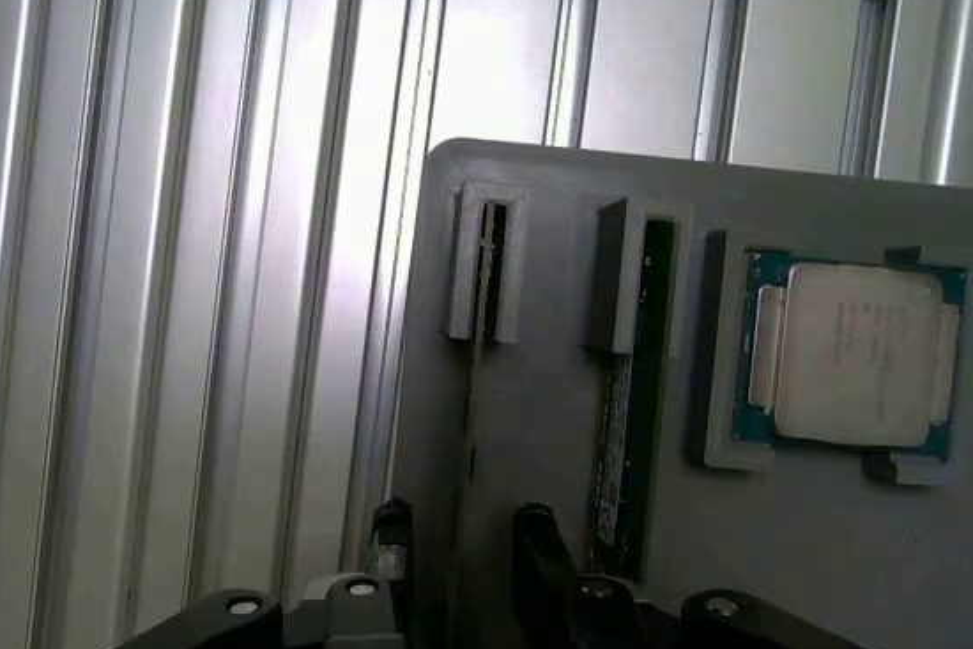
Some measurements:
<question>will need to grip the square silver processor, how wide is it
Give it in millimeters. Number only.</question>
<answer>49</answer>
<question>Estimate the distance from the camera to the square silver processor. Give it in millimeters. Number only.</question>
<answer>162</answer>
